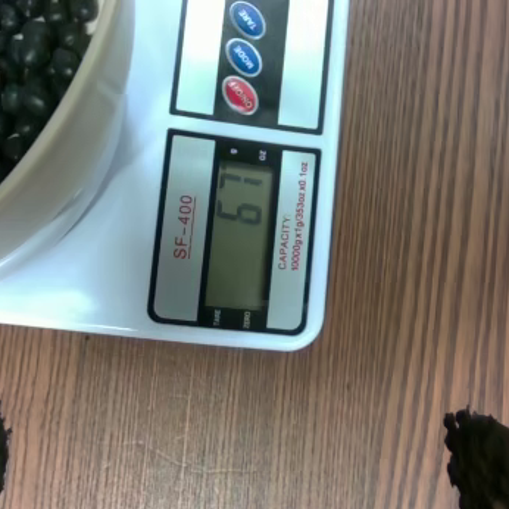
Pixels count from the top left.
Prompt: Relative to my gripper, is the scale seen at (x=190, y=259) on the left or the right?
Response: The scale seen at (x=190, y=259) is positioned to the gripper's left.

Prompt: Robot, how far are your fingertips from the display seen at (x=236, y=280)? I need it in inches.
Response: Right now, the display seen at (x=236, y=280) is 3.0 inches from the gripper tips.

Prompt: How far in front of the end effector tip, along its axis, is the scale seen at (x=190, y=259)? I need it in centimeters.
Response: Ignoring sideways offset, the scale seen at (x=190, y=259) is ahead of the fingertips along the gripper's pointing direction by 7.8 centimeters.

